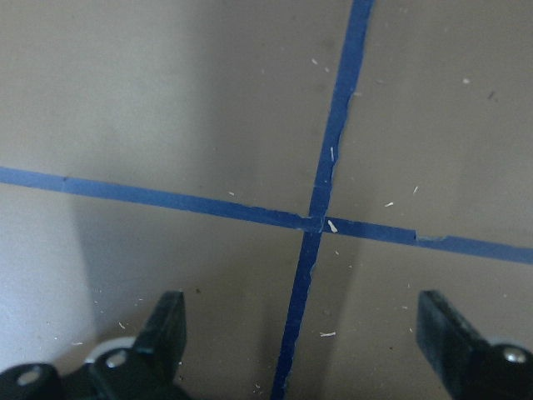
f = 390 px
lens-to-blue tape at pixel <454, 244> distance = 21.2 centimetres
